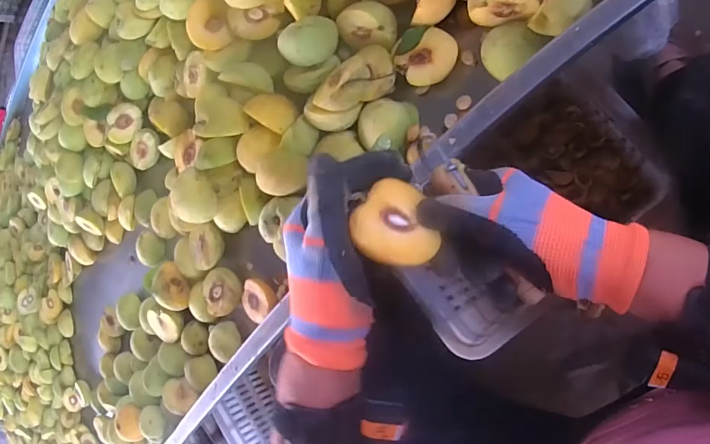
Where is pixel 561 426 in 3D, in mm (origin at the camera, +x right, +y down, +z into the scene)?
(187, 185, 367)

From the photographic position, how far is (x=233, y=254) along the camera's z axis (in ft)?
2.018

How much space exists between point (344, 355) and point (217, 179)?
30.1 cm

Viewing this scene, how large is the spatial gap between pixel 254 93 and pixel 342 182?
243 mm

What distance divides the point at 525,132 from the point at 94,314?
89.7cm

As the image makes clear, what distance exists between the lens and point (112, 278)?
79.0cm

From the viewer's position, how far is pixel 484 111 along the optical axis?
1.171ft

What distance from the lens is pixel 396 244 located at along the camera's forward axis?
1.000 feet

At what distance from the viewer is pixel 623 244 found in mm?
244

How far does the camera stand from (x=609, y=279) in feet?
0.822

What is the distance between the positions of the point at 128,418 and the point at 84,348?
1.138 ft

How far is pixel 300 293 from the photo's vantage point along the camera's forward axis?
29.7cm

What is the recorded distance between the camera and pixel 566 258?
10.11 inches

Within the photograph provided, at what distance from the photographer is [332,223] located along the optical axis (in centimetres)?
28.9

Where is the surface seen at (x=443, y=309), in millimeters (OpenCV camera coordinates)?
(118, 117, 607)

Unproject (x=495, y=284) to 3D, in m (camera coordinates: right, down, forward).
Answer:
(0.093, 0.040, 0.296)
